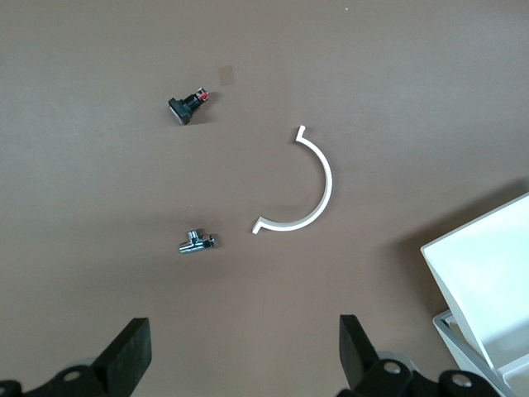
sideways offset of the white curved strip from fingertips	0.3 cm to the right
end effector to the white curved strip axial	38.0 cm
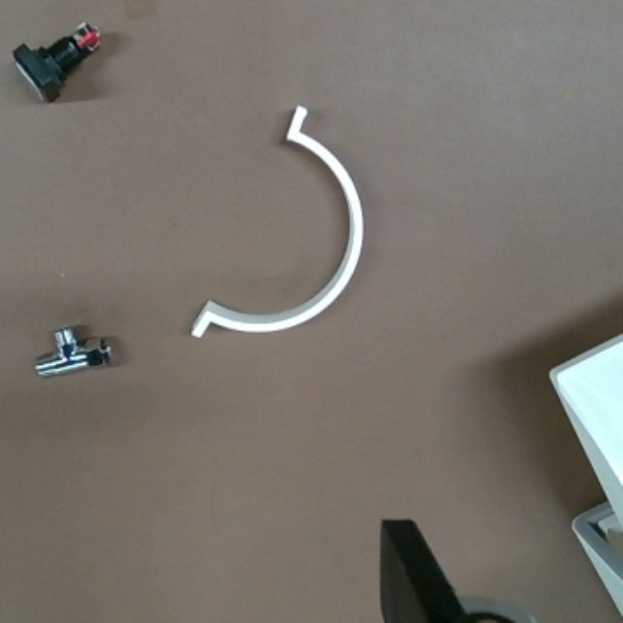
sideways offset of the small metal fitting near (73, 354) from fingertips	11.5 cm to the left
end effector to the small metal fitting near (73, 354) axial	37.9 cm
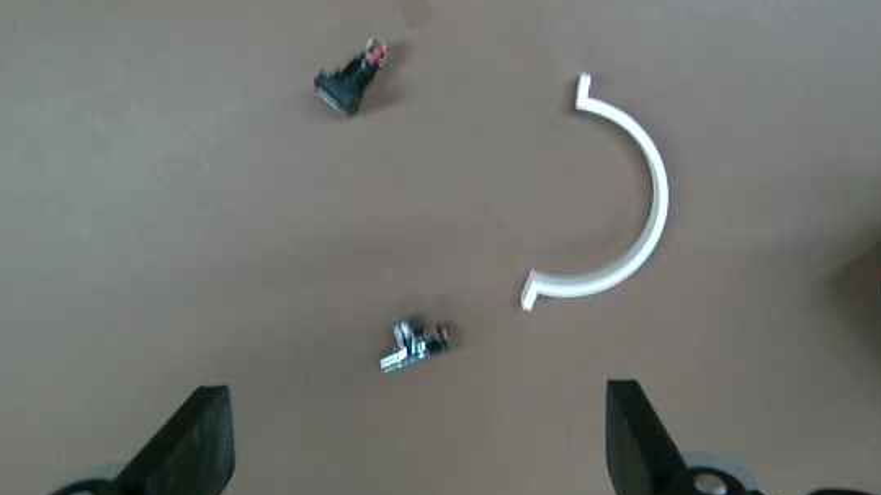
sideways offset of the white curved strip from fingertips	10.5 cm to the right
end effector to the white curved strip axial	35.1 cm
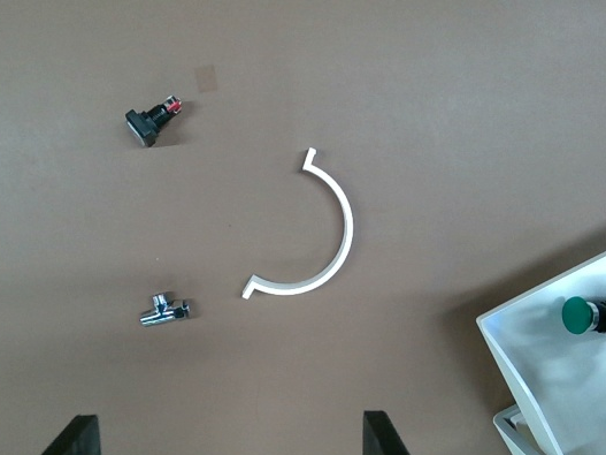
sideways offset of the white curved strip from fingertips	0.7 cm to the right
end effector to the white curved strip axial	37.8 cm
